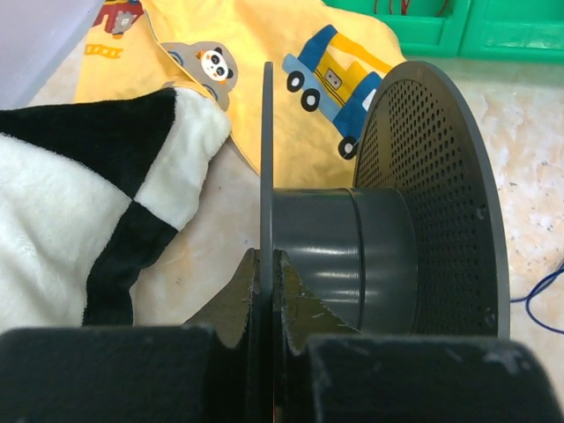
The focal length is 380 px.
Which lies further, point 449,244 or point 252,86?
point 252,86

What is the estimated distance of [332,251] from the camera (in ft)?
0.525

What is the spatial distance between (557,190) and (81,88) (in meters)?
0.444

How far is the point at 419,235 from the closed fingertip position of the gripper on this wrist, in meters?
0.065

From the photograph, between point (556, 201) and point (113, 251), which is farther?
point (556, 201)

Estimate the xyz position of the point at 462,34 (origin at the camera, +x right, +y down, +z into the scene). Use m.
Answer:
(0.138, -0.136, 0.295)

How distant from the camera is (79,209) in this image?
21.1 cm

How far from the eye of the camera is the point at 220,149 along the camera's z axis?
0.346 m

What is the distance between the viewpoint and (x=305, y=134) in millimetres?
316

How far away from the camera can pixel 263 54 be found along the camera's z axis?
0.337 meters

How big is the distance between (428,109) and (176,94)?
0.671 ft

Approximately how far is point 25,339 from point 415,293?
15.2 centimetres

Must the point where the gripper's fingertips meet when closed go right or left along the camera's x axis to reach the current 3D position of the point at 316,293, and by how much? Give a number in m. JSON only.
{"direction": "right", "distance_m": 0.020}

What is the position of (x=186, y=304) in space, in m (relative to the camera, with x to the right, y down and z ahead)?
(-0.080, 0.077, 0.313)

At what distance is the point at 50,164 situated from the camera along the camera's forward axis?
202 millimetres

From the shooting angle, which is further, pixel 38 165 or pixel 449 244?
pixel 38 165

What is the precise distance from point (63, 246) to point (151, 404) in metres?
0.209

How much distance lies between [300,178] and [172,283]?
13.9cm

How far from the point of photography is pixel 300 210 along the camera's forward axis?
16.9 cm

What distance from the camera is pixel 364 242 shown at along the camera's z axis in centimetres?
16.1

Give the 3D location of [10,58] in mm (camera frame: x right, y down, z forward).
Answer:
(-290, -163, 391)

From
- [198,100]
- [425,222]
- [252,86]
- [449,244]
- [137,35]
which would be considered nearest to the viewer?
[449,244]

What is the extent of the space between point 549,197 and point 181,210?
0.277 meters

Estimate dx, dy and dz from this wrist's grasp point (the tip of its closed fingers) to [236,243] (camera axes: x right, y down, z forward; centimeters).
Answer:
(-3.3, 0.8, 17.1)

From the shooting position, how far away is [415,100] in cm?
16.4

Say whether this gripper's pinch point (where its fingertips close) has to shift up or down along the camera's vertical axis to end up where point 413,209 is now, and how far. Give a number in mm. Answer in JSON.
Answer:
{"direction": "up", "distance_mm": 20}

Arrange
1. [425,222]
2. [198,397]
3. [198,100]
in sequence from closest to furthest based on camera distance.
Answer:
[198,397] < [425,222] < [198,100]
